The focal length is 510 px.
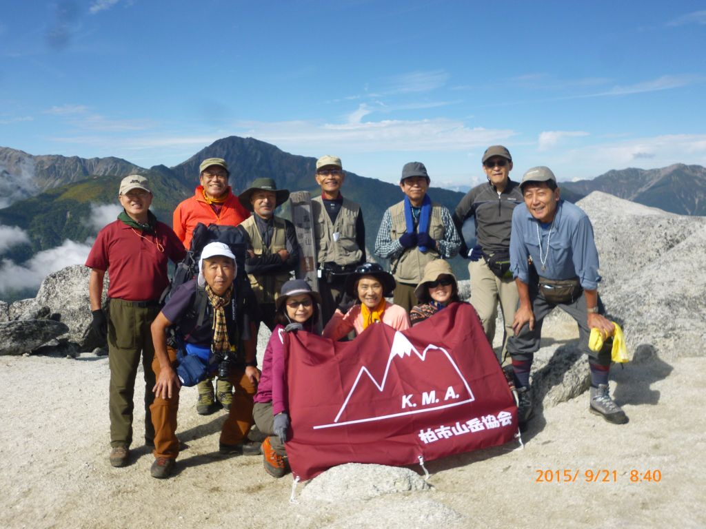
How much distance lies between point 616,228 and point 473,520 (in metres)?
12.2

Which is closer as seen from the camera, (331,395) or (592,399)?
(331,395)

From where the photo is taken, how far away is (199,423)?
761 cm

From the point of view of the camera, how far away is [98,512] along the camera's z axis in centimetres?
533

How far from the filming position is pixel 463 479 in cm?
532

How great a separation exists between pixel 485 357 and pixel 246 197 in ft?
13.5

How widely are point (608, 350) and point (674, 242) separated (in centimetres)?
898

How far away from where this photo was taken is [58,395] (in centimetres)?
920

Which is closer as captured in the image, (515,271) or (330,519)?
(330,519)

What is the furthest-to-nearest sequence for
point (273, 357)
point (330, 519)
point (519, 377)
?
point (519, 377) > point (273, 357) > point (330, 519)

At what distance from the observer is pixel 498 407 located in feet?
18.8

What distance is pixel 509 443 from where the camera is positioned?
6027 mm

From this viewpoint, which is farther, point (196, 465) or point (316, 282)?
point (316, 282)

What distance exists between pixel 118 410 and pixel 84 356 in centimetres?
900

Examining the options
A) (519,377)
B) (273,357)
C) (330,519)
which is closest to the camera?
(330,519)

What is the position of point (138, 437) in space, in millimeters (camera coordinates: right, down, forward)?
(-3027, 2452, 7148)

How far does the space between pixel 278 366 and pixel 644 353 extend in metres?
6.37

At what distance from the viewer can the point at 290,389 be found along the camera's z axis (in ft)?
17.9

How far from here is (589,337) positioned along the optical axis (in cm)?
601

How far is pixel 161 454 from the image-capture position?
5.95 m

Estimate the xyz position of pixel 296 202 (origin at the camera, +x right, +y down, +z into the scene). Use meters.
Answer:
(-0.87, -0.95, 7.73)

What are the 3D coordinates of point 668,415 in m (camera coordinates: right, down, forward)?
(3.93, 1.88, 6.30)

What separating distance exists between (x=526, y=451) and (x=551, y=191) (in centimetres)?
298
